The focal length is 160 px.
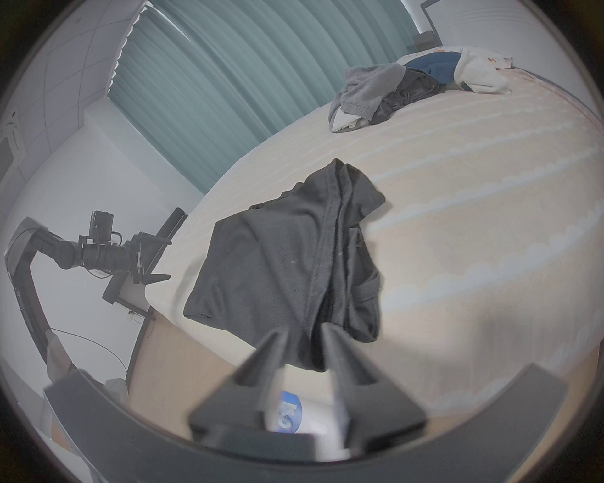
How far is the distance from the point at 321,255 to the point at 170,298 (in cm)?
45.9

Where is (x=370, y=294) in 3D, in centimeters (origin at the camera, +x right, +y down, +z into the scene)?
(4.9, 3.7, 10.9)

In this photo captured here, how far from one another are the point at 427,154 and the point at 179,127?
254.9cm

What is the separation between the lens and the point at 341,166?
0.198 metres

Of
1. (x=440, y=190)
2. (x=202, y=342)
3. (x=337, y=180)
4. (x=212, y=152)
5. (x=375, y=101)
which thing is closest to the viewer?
(x=440, y=190)

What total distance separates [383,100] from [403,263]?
0.378 meters

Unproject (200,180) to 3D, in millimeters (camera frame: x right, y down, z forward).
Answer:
(-1553, -950, 2180)

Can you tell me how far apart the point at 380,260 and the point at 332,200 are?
0.079 m

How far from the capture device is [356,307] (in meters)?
0.106

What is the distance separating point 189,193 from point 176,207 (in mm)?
303

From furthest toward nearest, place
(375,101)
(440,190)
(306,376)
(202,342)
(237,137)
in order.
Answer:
(237,137), (375,101), (202,342), (440,190), (306,376)

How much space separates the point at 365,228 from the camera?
0.155 metres

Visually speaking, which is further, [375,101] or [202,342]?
[375,101]

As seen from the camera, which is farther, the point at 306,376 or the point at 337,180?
the point at 337,180

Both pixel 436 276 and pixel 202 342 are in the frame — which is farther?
pixel 202 342

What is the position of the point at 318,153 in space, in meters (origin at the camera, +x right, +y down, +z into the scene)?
(0.039, -0.207, 0.352)

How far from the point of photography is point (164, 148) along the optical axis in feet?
5.657

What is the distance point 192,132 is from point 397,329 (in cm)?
248.8

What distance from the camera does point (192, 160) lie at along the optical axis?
1.900m

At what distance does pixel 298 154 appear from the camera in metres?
0.426

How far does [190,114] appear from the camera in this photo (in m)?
1.358

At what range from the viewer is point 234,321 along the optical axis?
0.160 m

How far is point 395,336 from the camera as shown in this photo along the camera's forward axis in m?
0.087
